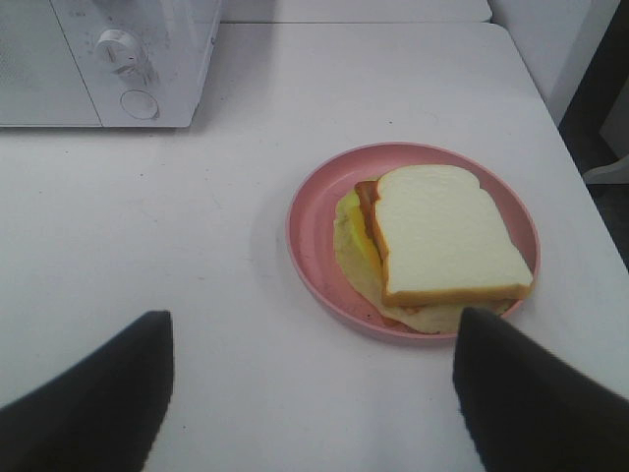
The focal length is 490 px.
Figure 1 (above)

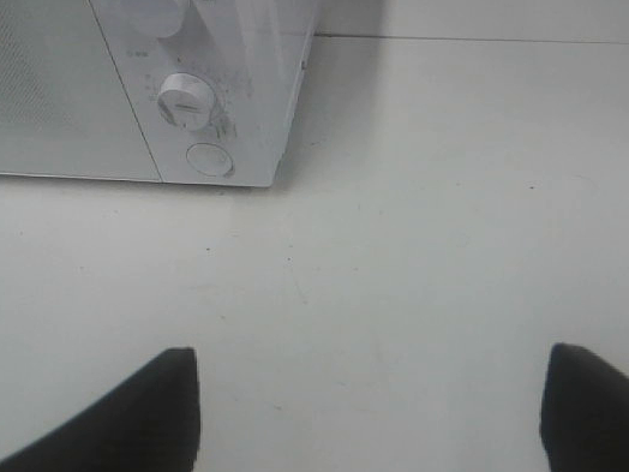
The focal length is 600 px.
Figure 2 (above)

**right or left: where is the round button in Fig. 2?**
left

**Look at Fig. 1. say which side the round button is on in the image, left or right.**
left

